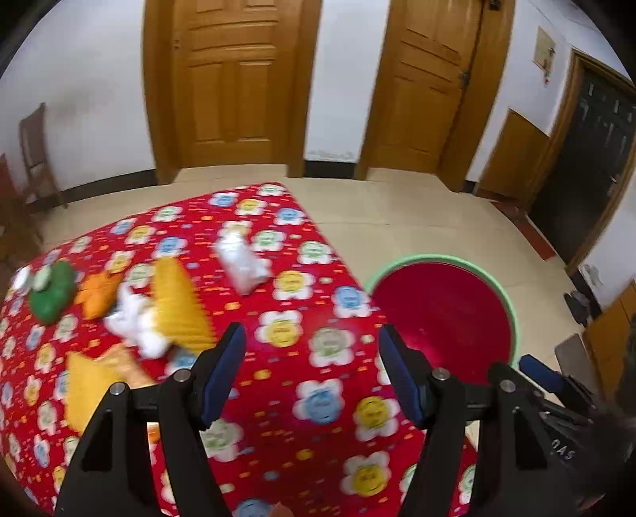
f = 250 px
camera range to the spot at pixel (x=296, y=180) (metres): 1.5
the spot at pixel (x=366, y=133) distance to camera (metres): 1.4
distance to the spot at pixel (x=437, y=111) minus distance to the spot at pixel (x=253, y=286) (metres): 1.2
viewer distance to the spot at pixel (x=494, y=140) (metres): 1.4
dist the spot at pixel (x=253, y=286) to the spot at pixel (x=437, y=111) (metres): 2.0
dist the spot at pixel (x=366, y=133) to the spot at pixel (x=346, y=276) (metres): 1.4
